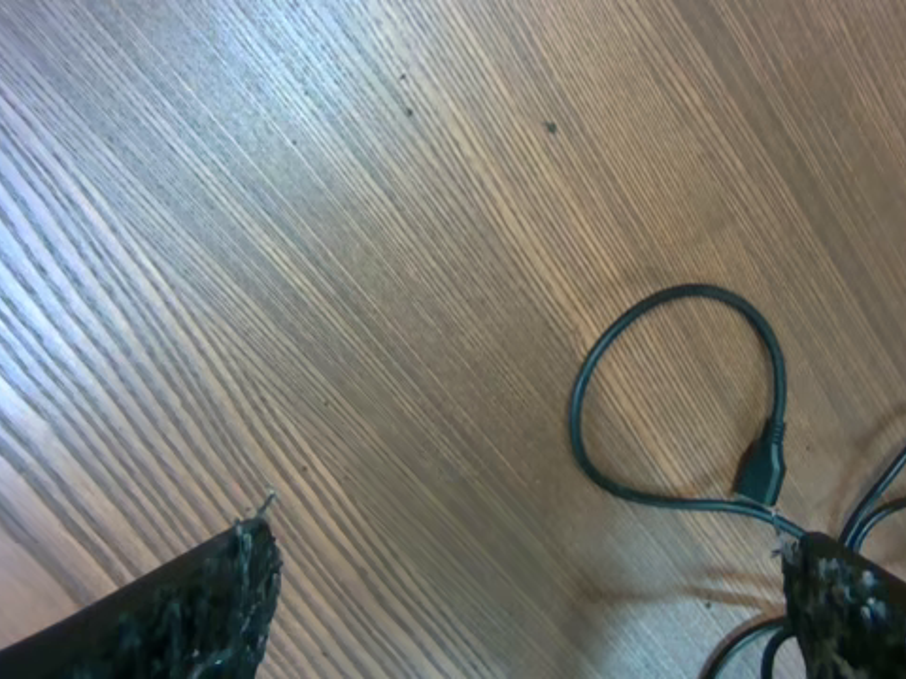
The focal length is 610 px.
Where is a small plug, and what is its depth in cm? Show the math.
Position in the image: (761, 468)
Endpoints: (752, 498), (777, 423)
Apparent size = √((777 - 752)² + (498 - 423)²) = 79 px
Physical size ≈ 4.2 cm
Depth = focal length · physical size / apparent size = 610 · 4.2 / 79 = 32.4 cm
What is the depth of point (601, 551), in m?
0.307
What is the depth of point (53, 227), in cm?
23.1
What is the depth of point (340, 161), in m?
0.251
